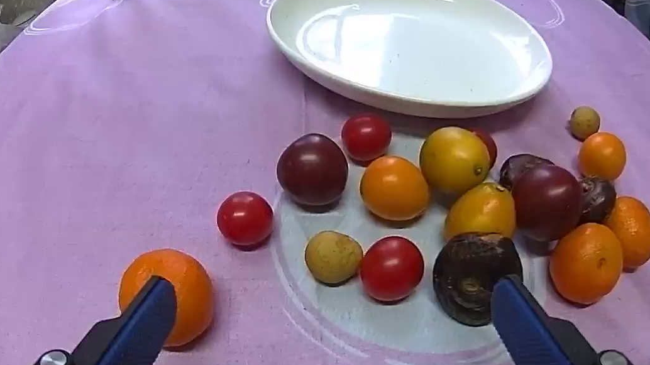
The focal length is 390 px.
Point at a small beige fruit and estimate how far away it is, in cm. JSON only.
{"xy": [333, 257], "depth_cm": 17.6}
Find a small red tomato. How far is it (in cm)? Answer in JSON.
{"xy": [393, 265], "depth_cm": 17.0}
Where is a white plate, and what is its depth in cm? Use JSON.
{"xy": [393, 41], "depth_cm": 33.8}
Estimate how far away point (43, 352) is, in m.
0.146
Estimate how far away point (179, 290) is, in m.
0.150
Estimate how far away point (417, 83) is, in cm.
29.5
